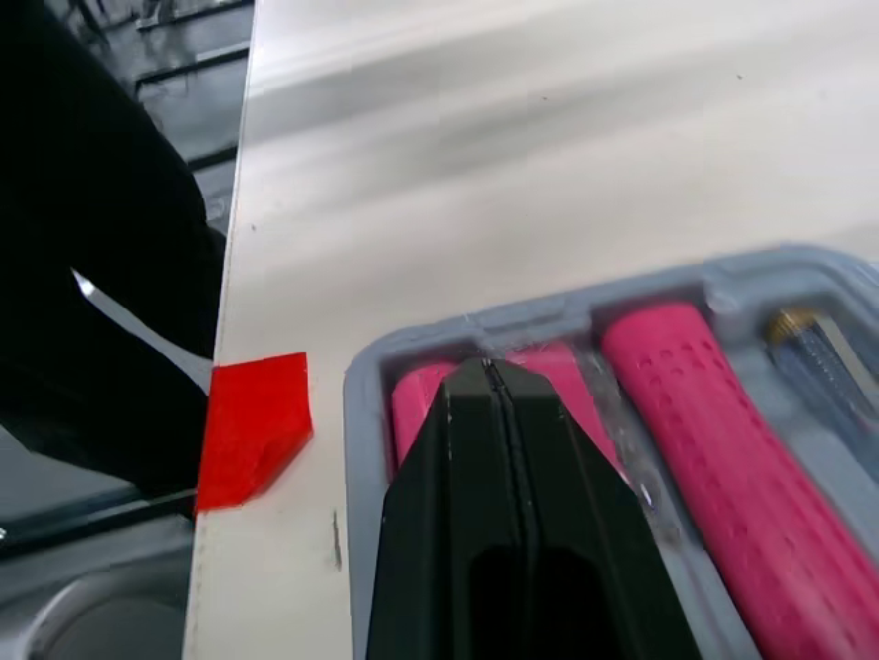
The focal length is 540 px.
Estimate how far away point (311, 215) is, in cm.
20.1
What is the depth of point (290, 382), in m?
0.151
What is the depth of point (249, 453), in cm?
13.7
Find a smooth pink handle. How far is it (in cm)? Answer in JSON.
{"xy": [801, 580], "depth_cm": 8.6}
